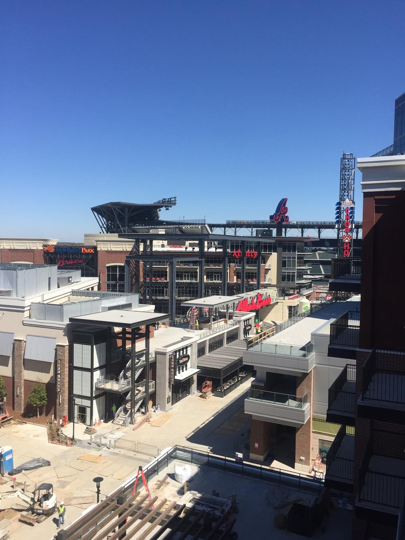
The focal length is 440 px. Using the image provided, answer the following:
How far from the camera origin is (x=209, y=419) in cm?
3800

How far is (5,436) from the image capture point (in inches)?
1361

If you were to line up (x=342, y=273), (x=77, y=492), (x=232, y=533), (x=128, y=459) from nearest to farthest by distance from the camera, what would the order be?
(x=232, y=533) < (x=342, y=273) < (x=77, y=492) < (x=128, y=459)

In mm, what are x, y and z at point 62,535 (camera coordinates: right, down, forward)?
(-4257, 8047, 13383)

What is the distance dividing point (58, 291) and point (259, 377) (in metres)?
24.3

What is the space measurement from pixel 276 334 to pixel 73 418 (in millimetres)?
17992

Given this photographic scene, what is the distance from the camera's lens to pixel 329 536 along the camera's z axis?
1430cm

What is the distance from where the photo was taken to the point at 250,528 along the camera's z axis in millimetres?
14633

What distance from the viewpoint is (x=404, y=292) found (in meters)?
13.8

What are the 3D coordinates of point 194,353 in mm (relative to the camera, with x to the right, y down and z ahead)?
(-852, 8604, 45281)

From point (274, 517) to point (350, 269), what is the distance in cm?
1131

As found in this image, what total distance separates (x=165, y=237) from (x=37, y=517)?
1644 inches

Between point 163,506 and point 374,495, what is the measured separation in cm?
704

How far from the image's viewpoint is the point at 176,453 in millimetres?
19109

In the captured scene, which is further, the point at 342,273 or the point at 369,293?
the point at 342,273

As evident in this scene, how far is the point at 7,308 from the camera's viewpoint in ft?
130

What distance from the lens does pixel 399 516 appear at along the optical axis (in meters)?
10.8

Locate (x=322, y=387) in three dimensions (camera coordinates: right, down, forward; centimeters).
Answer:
(754, 735, 2769)

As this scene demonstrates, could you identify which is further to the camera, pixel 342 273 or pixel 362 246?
pixel 342 273

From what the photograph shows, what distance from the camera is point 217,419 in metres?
37.9

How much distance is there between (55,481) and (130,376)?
12.4 meters

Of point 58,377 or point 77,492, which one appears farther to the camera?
point 58,377

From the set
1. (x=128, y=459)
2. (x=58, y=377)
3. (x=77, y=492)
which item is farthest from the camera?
(x=58, y=377)
